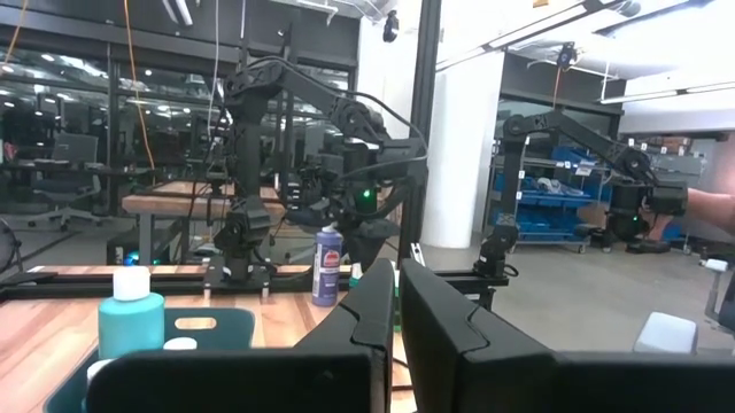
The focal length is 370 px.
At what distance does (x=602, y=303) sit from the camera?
3.12 m

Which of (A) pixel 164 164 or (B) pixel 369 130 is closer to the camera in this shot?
(B) pixel 369 130

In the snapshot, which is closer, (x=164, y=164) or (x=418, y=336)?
(x=418, y=336)

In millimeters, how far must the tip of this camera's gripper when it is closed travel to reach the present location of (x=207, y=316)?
439

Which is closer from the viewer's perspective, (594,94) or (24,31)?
(24,31)

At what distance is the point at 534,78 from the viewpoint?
4.92m

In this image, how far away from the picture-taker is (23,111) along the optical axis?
133.41 inches

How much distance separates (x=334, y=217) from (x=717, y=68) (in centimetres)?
557.0

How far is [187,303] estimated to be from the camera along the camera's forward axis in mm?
674

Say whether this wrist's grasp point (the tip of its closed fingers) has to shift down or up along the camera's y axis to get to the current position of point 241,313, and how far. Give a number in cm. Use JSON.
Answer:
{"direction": "down", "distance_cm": 11.5}

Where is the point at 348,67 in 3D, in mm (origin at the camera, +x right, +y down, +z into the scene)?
(-228, -1536, 3987)

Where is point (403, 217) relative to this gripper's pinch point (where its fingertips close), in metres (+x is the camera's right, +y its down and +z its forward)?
(0.066, -0.003, 0.736)

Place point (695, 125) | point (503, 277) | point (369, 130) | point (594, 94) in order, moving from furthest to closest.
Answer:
point (594, 94) > point (695, 125) > point (503, 277) > point (369, 130)

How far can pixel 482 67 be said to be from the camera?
12.490ft

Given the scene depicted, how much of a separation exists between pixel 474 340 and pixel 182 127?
13.309 ft

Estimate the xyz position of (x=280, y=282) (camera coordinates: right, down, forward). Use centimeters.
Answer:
(-18.5, 15.1, 77.4)

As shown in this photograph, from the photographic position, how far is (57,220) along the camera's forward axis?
352.0cm

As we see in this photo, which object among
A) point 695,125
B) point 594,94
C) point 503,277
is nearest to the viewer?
point 503,277

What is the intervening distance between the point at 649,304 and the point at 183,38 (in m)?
4.88

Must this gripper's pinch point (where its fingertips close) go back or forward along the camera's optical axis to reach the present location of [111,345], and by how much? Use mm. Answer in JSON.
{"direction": "forward", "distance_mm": 203}

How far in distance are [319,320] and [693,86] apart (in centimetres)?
562.4

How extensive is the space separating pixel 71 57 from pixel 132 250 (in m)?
2.23

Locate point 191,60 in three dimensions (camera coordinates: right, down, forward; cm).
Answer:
(-172.8, -145.2, 357.5)

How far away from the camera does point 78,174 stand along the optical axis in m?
3.51

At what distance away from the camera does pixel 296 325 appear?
631 millimetres

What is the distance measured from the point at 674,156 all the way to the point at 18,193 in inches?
283.23

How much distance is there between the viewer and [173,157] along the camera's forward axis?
11.732 feet
